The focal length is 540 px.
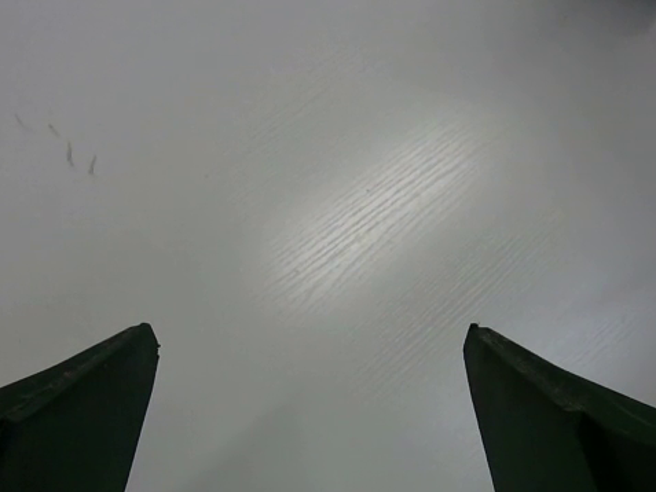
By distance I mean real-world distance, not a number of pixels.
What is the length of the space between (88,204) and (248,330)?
141mm

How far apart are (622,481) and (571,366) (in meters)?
0.376

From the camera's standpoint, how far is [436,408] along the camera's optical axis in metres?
0.386

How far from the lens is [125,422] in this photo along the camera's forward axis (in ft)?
0.418

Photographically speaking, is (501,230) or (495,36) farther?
(495,36)

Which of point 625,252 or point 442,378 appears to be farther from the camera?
point 625,252

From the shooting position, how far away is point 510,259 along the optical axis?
16.33 inches

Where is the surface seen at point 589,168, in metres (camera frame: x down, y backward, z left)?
(-0.063, -0.438, -0.213)

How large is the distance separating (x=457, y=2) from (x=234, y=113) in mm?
206

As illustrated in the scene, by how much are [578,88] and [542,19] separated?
0.065 metres

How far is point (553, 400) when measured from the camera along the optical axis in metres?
0.090

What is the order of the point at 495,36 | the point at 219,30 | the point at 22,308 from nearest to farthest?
1. the point at 22,308
2. the point at 219,30
3. the point at 495,36

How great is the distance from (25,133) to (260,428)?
0.260 metres

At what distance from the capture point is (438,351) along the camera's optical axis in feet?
1.291

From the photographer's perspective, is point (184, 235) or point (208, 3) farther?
point (208, 3)

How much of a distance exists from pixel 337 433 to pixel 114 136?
0.860ft

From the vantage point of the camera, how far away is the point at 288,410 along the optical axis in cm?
37.0

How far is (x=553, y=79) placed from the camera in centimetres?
44.7

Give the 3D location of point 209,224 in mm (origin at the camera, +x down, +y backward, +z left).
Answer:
(-15, -384, 84)

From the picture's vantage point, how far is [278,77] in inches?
16.20

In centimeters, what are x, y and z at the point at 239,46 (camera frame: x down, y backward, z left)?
(-14.9, -41.1, 6.6)

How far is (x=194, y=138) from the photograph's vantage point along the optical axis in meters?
0.393

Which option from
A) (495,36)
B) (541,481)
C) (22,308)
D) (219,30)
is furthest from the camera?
(495,36)
